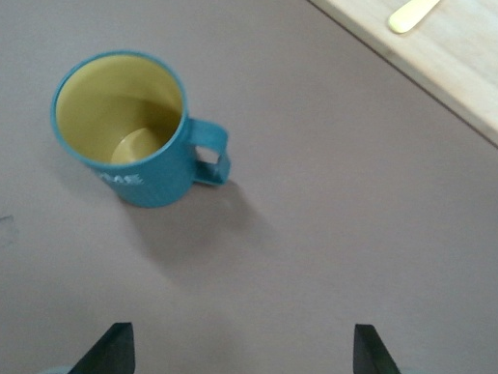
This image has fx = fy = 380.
> how far sideways is the cup at [129, 127] from the tool tip
[centimetres] Tell me briefly.
Probably 10.7 cm to the left.
> wrist cam says up or down from the gripper axis for the cup at [129, 127]? Answer in a sentence.
Head up to aim at the cup at [129, 127].
> How far is it, along the gripper's heading, from the fingertips to the cup at [129, 127] in centimetres? Tell me briefly.
Around 16.3 cm forward.
